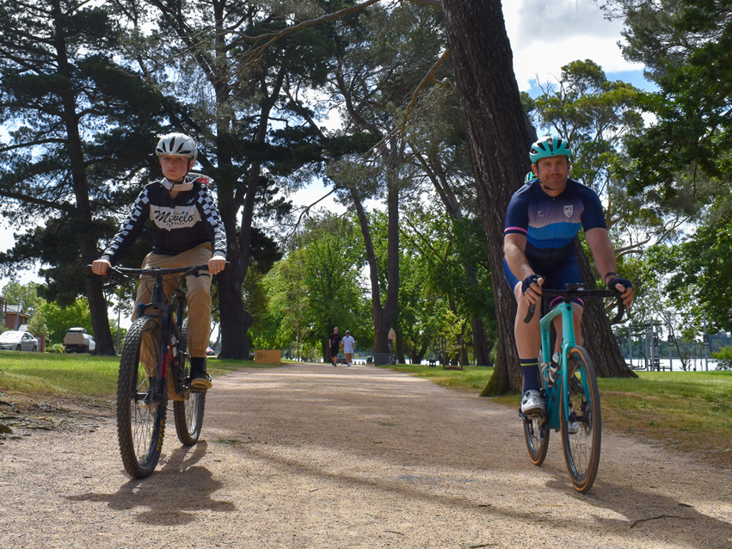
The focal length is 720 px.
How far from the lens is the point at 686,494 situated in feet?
12.7

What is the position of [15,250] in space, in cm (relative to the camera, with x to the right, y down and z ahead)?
(-1311, -88, 2664)

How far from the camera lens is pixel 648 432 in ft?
20.5

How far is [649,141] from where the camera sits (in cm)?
942

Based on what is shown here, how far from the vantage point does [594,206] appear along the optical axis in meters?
4.36

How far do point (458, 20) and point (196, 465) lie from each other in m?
7.02

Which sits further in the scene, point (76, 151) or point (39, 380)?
point (76, 151)

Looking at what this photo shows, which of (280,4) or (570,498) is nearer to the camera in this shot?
(570,498)

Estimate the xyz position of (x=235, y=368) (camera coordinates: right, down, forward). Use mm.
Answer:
(-3706, 2669, 20369)

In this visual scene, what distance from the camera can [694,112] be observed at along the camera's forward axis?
917cm

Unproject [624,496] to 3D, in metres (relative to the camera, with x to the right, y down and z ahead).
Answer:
(1.33, 1.14, 3.75)

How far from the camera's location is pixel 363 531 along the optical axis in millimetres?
3020

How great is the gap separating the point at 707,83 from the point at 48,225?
2343cm

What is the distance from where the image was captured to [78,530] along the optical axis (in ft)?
9.54

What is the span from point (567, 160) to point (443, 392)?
783cm

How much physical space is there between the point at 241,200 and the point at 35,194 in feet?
24.4

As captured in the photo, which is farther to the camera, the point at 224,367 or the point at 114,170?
the point at 114,170

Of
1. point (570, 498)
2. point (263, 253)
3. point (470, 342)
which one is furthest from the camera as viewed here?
point (470, 342)

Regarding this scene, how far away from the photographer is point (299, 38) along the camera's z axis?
2241cm

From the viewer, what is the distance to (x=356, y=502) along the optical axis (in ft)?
11.6

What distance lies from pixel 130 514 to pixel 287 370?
1939 cm

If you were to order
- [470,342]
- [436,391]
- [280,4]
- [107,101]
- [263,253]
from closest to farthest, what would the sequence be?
[436,391], [280,4], [107,101], [263,253], [470,342]

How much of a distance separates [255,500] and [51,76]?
76.7 ft
